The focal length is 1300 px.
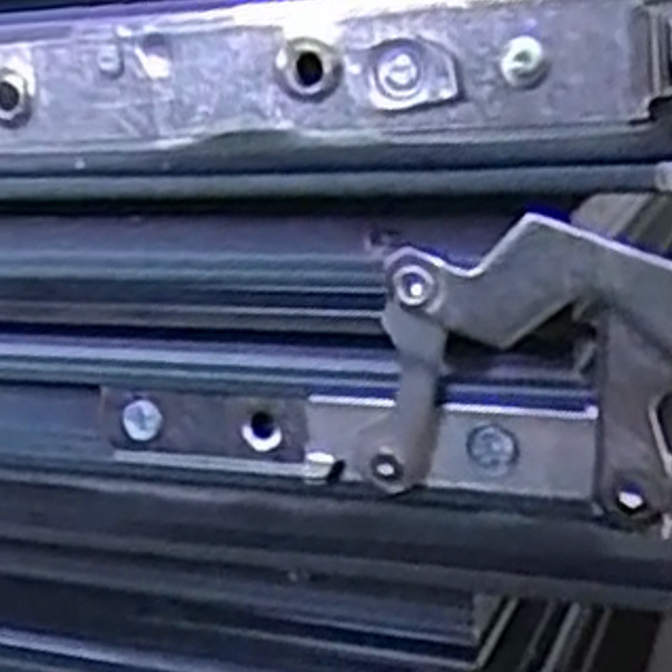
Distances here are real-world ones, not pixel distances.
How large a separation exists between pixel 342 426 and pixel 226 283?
3.5 cm

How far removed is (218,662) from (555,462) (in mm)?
85

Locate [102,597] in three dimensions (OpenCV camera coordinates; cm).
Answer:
(-4.9, 5.4, 27.4)

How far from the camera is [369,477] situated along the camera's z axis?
23.8cm

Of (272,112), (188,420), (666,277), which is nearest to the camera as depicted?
(666,277)

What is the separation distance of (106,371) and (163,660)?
0.06m

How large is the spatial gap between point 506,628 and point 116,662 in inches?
3.35

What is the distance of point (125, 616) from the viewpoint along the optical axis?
27.2cm

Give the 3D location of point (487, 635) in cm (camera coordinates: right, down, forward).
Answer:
(2.8, 5.4, 24.3)

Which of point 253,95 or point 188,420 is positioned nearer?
point 253,95

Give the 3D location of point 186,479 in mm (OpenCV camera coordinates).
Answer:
(-30, 28, 259)

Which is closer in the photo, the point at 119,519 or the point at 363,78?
the point at 363,78

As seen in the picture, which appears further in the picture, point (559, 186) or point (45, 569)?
point (45, 569)

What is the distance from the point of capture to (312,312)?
243 mm

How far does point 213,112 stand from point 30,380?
0.07 m

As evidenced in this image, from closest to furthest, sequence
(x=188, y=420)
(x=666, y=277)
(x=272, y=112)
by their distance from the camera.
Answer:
(x=666, y=277) < (x=272, y=112) < (x=188, y=420)

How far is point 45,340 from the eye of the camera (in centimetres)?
26.2

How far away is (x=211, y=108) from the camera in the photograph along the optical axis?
22.7 cm

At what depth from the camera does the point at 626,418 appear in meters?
0.21

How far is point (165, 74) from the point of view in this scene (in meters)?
0.23

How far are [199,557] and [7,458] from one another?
0.159 feet

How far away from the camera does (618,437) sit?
21.7 cm

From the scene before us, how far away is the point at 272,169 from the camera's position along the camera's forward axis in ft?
0.71
